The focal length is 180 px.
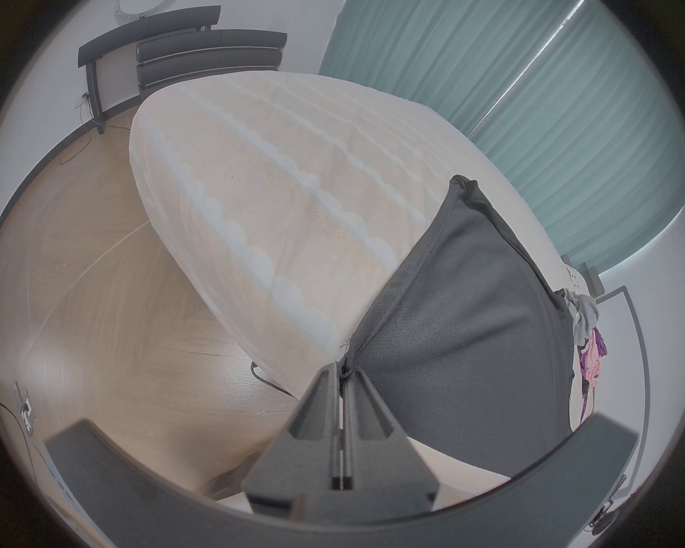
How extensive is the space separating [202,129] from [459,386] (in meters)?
0.347

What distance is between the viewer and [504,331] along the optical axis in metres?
0.165

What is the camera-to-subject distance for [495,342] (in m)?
0.155

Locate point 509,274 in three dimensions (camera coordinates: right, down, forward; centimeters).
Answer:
(24.0, -0.1, 20.7)

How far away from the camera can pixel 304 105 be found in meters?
0.217

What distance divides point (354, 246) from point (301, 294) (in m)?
0.053

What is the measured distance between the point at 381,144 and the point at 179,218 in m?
0.269

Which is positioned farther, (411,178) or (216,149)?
(411,178)

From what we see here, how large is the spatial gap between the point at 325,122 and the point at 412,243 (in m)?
0.205

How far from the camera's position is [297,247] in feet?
0.396

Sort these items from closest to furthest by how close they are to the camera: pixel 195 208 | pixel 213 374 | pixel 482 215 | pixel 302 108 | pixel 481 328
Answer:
pixel 195 208 → pixel 481 328 → pixel 302 108 → pixel 482 215 → pixel 213 374

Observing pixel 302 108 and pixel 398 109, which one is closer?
pixel 302 108

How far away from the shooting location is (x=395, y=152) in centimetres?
23.9

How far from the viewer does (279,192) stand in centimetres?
13.2

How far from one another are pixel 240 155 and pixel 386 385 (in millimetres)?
216

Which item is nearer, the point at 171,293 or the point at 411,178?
the point at 411,178

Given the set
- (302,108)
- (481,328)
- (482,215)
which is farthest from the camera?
(482,215)

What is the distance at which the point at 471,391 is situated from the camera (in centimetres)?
12.7

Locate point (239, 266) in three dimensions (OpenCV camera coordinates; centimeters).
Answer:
(-6.6, -0.5, 11.1)

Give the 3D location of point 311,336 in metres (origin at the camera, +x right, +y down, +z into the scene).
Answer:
(-0.018, 0.037, 0.108)

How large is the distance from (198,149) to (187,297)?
0.475 m

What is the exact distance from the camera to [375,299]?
0.407 feet

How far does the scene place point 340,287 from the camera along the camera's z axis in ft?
0.394
